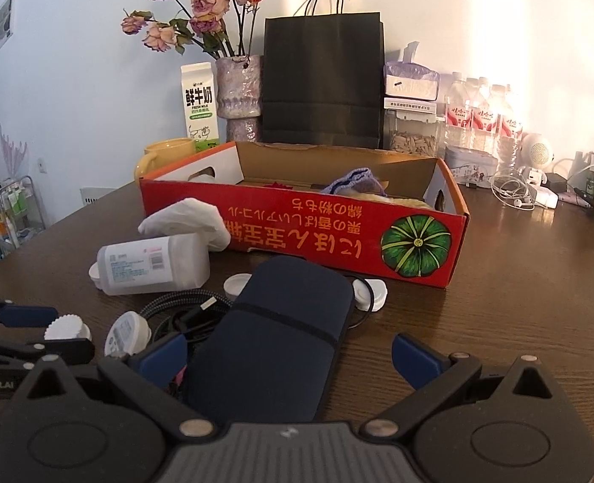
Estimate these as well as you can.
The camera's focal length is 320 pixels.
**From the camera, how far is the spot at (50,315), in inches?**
~7.8 in

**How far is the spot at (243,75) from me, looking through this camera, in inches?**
~24.5 in

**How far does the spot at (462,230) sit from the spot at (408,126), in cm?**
~40.2 cm

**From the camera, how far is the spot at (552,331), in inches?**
~7.9 in

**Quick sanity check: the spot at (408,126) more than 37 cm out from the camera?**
yes

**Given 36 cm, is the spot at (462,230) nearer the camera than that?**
yes

